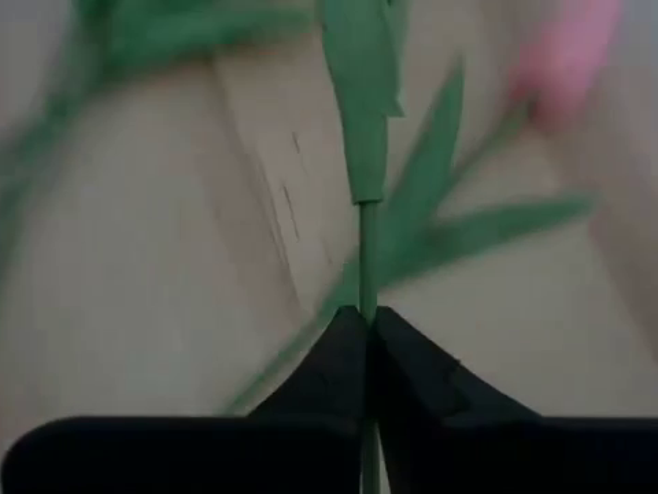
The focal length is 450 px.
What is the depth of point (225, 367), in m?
0.16
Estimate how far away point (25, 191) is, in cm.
18.7
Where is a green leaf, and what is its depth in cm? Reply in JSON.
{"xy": [473, 233], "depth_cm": 16.7}
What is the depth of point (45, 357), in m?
0.17
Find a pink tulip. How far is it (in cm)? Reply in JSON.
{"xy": [561, 61], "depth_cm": 18.2}
